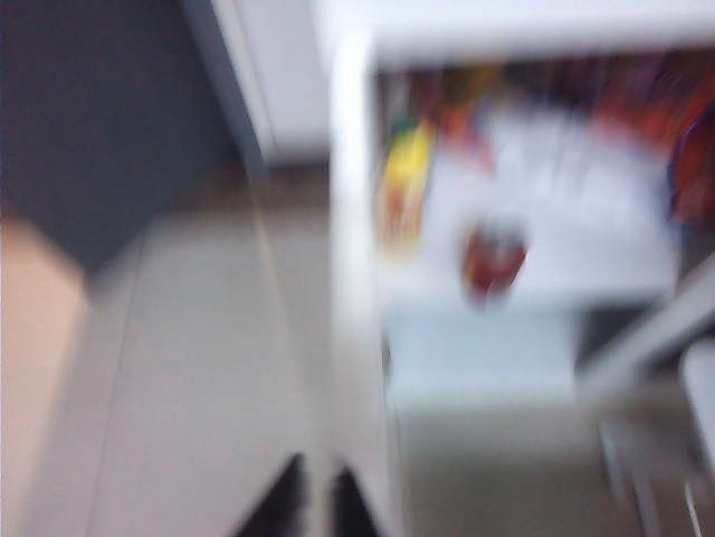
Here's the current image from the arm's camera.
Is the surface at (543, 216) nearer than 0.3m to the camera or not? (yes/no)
No.

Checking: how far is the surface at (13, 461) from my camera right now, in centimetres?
108.5

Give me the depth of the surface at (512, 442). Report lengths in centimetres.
103.5

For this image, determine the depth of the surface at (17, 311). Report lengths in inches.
50.3

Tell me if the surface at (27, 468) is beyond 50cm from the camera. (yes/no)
Yes.

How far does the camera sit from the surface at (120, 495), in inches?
41.0

